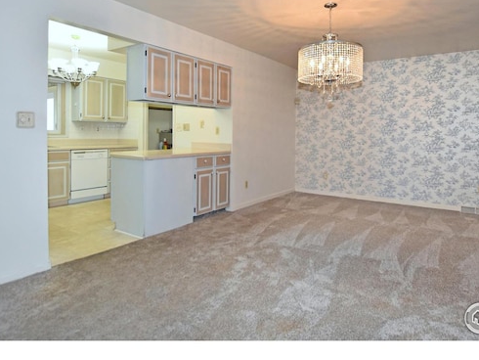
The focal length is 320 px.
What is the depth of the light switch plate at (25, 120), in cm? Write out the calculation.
Endpoints: (16, 119), (35, 119)
Physical span ≈ 14.9 cm
Apparent span = 35 - 16 = 19 px
Depth = focal length * physical span / apparent span = 320 * 14.9 / 19 = 250.9 cm
